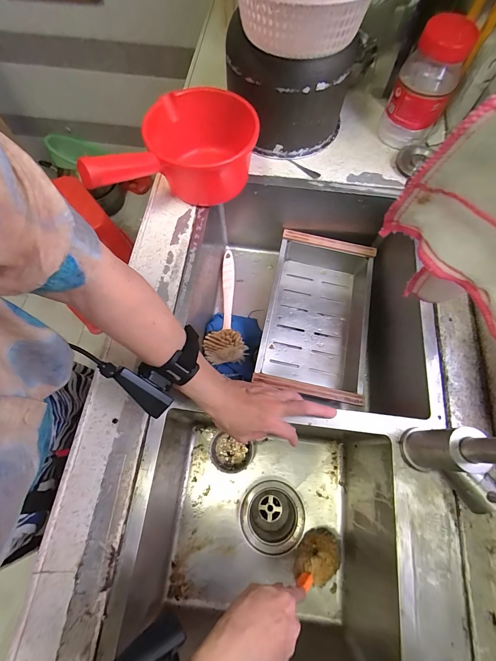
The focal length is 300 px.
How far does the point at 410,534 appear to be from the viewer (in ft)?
1.172

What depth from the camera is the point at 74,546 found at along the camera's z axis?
347 millimetres

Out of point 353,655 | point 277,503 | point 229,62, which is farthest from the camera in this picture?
point 277,503

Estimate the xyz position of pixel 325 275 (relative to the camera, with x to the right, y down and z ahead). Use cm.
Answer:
(18.3, -12.9, 69.5)

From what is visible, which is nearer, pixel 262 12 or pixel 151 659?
pixel 151 659

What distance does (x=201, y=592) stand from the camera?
1.588 feet

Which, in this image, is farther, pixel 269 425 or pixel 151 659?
pixel 269 425

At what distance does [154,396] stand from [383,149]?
609 millimetres

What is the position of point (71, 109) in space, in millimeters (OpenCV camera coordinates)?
(-781, -982, 1314)

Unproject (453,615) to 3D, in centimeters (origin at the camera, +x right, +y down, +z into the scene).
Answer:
(23.1, 32.1, 33.4)

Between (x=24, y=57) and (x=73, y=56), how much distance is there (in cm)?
20.3

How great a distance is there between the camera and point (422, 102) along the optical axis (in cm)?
49.8

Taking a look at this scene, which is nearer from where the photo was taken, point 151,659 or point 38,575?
point 151,659

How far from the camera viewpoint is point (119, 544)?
13.75 inches

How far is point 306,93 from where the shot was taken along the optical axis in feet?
1.527

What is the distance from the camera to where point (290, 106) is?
484 millimetres

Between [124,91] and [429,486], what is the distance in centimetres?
153.7

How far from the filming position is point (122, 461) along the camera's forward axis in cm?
37.8

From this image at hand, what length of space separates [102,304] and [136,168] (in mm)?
261

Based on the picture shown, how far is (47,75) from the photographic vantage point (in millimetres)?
1209

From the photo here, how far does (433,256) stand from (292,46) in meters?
0.382

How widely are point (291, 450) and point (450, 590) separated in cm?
27.3

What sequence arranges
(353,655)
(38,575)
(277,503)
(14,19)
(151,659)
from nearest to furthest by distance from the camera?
(151,659), (38,575), (353,655), (277,503), (14,19)
